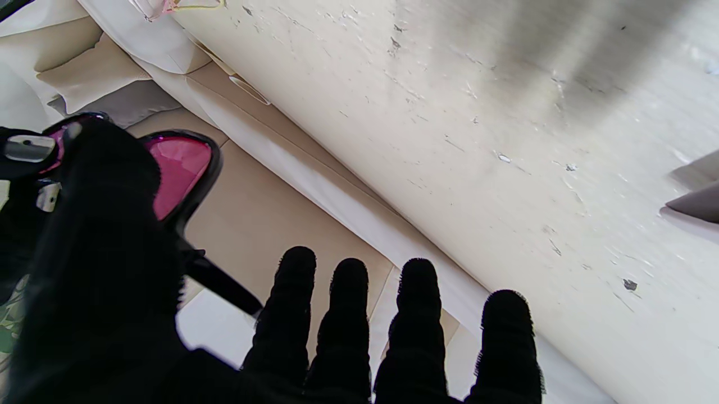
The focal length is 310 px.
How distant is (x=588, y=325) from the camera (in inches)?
12.62

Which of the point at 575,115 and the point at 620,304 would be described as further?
the point at 620,304

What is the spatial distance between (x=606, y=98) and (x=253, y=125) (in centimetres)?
52.7

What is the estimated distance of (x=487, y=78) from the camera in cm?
18.4

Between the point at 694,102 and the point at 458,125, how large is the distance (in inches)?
5.29

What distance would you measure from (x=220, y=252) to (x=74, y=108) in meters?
0.47

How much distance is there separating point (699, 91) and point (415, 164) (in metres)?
0.24

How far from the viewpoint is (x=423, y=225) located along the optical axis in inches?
19.14

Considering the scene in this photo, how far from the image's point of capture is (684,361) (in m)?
0.24

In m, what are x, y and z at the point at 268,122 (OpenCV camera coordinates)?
(-0.142, -0.160, 0.570)

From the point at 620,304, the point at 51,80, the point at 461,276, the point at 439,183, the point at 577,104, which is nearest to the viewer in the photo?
the point at 577,104

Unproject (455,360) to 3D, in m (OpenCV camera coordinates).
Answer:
(0.159, 0.218, 0.437)

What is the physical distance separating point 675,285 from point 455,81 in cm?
19.0

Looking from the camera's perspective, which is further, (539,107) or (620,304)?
(620,304)

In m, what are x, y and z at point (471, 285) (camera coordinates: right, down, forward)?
(0.197, 0.120, 0.477)

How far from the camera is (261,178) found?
55.1 cm

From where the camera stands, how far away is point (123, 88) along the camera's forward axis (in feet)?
2.13

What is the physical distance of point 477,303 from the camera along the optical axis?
18.37 inches

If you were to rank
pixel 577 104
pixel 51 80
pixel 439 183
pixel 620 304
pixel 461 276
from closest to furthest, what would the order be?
pixel 577 104, pixel 620 304, pixel 439 183, pixel 461 276, pixel 51 80

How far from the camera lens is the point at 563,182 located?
0.651ft

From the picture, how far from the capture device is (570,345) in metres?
0.41

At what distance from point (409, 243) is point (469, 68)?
0.34 meters
